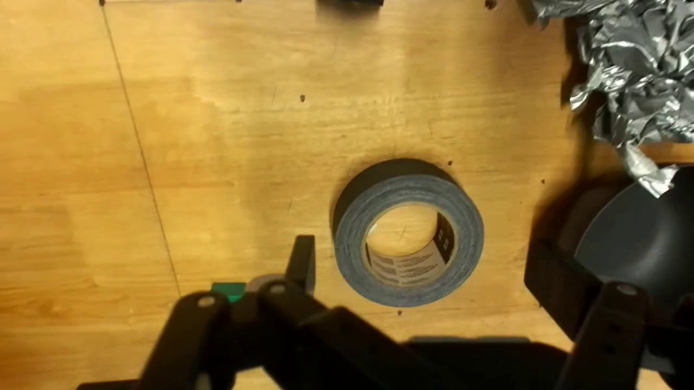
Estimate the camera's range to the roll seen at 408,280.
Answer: 35.6cm
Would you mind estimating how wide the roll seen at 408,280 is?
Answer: 12.3cm
